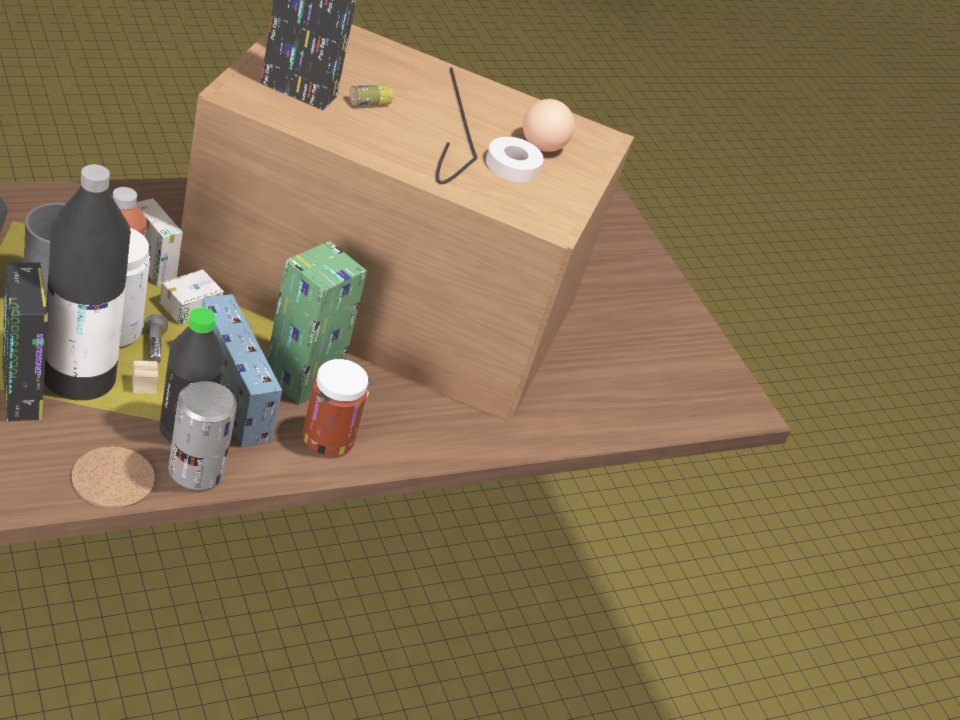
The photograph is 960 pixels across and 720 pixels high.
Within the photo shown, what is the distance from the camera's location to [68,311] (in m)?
1.679

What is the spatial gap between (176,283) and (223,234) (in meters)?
0.091

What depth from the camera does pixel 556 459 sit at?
189.7cm

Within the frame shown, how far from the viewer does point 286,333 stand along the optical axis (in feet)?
5.951

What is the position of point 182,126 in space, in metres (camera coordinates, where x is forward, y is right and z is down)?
(3.702, -0.758, -0.595)

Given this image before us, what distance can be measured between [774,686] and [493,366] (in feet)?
4.081

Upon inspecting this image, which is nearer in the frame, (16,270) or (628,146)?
(16,270)

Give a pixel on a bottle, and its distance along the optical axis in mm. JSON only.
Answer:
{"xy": [86, 290], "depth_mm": 1657}

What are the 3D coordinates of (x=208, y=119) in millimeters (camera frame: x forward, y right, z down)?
(1803, -337, -298)

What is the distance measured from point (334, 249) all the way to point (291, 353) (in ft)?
0.470

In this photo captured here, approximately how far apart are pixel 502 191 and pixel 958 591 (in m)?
1.806

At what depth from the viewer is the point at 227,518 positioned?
2.790 metres

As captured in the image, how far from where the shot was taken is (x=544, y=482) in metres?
3.067

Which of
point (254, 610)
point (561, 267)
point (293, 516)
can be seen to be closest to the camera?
point (561, 267)

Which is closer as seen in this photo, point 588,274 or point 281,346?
point 281,346

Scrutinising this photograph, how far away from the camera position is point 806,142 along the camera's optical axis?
14.469 ft

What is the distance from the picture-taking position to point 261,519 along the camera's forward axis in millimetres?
2808

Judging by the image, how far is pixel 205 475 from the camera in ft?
5.553
